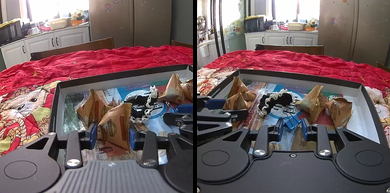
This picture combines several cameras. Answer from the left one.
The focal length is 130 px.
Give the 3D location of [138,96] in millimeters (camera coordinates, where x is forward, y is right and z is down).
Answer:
(211, 69, 0)

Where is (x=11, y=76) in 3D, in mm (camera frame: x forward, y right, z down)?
(412, -320, -71)

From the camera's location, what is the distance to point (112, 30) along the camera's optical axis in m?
1.195

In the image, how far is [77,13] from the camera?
1533 mm

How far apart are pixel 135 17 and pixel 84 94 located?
4.087 feet

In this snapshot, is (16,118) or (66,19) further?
(66,19)

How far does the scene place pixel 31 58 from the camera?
0.622 metres

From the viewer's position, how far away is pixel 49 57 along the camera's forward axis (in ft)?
1.533

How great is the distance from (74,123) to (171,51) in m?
0.483

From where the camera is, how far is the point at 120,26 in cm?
117.2

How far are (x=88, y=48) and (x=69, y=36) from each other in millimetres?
1025

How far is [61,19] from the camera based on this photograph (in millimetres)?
1528

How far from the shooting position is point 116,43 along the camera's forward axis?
127.5 centimetres

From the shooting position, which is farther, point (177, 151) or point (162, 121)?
point (162, 121)

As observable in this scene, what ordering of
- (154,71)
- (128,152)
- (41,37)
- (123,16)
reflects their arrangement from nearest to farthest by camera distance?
(128,152) → (154,71) → (123,16) → (41,37)

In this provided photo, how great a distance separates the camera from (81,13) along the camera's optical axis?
1519 mm

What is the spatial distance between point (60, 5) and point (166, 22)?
5.110 feet

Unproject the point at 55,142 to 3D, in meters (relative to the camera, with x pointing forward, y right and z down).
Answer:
(0.091, -0.031, 0.034)

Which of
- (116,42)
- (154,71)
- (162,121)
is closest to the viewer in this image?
(162,121)

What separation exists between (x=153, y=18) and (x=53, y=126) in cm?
144.6

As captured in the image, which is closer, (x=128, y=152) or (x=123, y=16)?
(x=128, y=152)

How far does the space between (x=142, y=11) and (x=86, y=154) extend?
4.626 ft

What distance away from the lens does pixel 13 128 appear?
206mm
